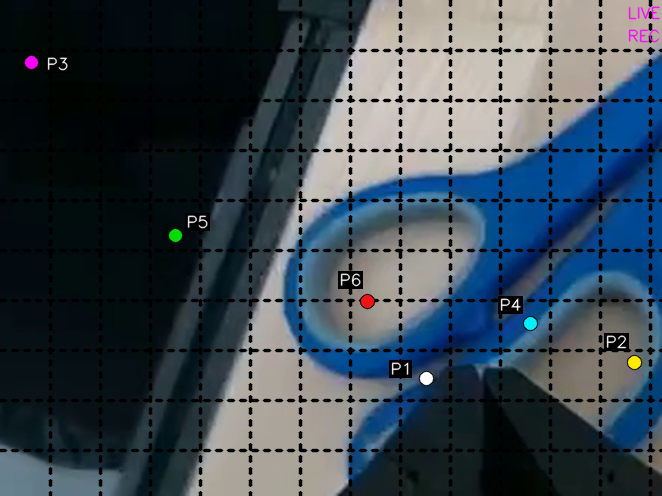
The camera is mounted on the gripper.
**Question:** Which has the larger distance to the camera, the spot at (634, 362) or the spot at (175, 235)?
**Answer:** spot at (175, 235)

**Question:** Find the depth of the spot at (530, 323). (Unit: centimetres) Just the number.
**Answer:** 12.9

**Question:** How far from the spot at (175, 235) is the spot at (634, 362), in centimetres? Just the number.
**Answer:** 39.2

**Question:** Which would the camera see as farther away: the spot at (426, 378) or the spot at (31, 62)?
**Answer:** spot at (31, 62)

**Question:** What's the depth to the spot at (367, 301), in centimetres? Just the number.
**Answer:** 15.0

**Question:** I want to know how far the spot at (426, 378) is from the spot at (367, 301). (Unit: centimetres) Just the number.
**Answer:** 2.1

